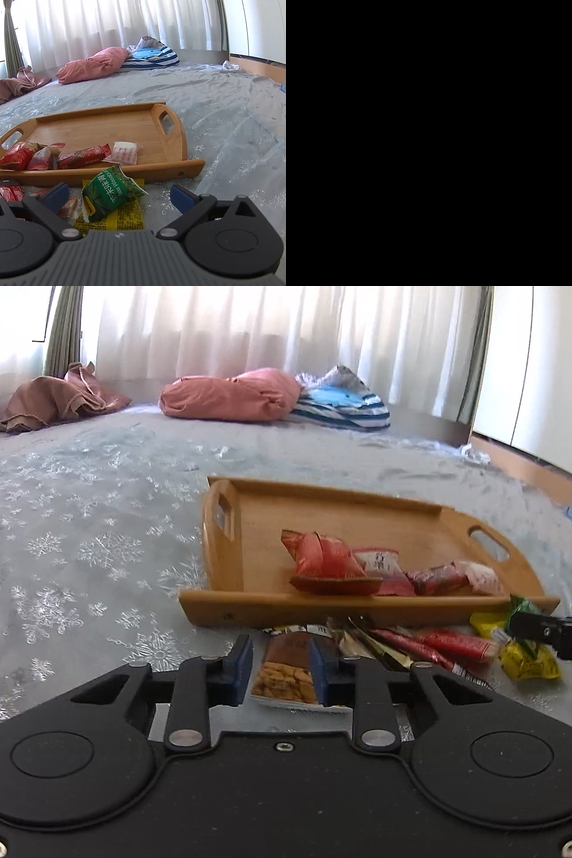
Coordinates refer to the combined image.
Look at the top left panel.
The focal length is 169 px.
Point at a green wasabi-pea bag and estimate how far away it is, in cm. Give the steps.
Location: (113, 191)
Edges: (98, 174), (116, 209)
Apparent size = sqrt((116 - 98)^2 + (209 - 174)^2) = 39 px
Actual size: about 3.8 cm
Depth = focal length * actual size / apparent size = 169 * 3.8 / 39 = 16.5 cm
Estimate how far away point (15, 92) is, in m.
1.115
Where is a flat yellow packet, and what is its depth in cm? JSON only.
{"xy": [122, 217], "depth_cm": 14.6}
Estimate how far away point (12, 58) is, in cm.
137.3
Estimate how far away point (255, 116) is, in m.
0.304
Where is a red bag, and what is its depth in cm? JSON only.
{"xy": [15, 156], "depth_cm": 22.4}
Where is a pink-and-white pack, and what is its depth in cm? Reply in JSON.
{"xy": [40, 157], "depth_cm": 23.1}
